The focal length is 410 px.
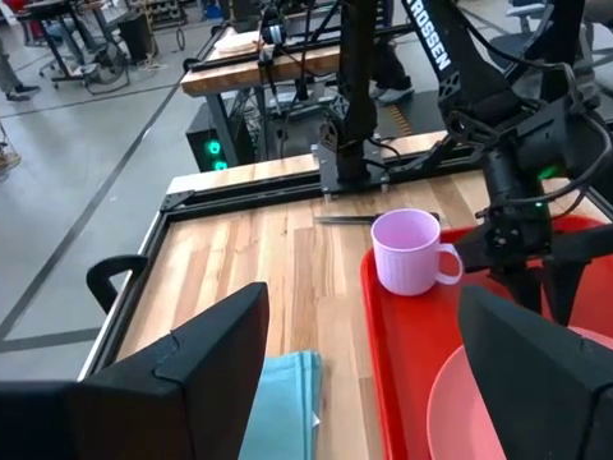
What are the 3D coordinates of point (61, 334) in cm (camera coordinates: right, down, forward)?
(-110.0, 47.1, 192.1)

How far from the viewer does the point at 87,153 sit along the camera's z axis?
12.014 feet

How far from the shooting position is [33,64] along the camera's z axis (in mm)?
5627

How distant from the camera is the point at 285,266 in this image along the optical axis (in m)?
0.67

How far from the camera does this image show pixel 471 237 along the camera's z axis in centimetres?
43.1

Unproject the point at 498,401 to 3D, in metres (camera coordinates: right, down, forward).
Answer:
(0.041, 0.036, 0.084)

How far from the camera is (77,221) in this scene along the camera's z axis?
2.75 meters

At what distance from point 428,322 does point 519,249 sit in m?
0.16

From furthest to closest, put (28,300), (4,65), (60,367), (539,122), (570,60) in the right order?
(4,65)
(28,300)
(60,367)
(570,60)
(539,122)

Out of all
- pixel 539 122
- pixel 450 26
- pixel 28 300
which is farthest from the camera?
pixel 28 300

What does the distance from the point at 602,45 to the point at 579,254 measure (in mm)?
3644

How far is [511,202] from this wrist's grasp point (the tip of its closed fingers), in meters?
0.34

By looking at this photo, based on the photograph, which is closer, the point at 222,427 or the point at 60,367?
the point at 222,427

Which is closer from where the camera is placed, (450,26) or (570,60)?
(450,26)

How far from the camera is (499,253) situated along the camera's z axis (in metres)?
0.41

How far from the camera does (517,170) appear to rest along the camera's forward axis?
0.41 meters

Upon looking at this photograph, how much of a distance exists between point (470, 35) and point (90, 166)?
3547 mm

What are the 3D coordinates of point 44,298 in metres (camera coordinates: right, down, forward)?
(-1.323, 0.346, 2.160)

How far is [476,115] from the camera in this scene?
433mm

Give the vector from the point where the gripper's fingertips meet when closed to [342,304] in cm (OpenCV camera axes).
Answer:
(3.5, 8.4, 46.7)

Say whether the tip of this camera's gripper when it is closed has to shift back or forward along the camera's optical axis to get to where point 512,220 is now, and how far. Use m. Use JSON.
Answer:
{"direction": "forward", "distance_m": 0.291}

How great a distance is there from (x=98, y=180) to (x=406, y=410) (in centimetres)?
324.7

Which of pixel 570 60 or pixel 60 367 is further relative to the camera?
pixel 60 367

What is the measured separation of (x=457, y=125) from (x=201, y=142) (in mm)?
2024

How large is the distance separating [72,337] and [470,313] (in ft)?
7.03

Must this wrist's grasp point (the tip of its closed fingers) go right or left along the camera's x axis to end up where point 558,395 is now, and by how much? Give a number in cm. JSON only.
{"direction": "right", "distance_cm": 2.5}

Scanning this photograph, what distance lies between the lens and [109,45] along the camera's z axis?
17.740ft
